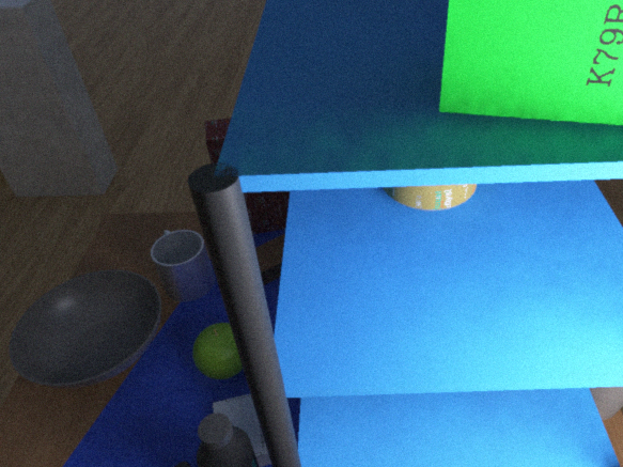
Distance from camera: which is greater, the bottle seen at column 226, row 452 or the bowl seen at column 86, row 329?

As for the bottle seen at column 226, row 452 and the bowl seen at column 86, row 329, the farther away is the bowl.

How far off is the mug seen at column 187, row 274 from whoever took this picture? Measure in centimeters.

The photo places the mug seen at column 187, row 274 at a depth of 79.0 centimeters.

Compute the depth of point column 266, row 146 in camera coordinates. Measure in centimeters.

Relative to the camera, point column 266, row 146 sits at a depth of 22.9 centimeters.

